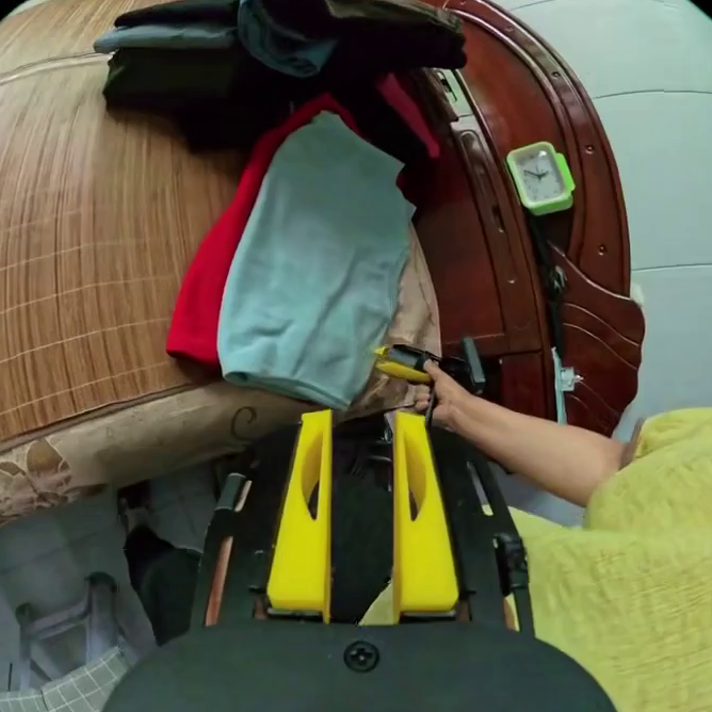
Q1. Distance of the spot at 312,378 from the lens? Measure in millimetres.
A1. 571 millimetres

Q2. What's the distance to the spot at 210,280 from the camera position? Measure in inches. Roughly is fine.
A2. 19 inches

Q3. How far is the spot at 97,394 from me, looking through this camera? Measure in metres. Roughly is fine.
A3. 0.35 metres

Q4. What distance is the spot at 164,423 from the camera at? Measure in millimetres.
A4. 413 millimetres

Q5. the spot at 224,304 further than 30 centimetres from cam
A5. Yep

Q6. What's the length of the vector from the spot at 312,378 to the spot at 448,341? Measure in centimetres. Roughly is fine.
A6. 56 centimetres

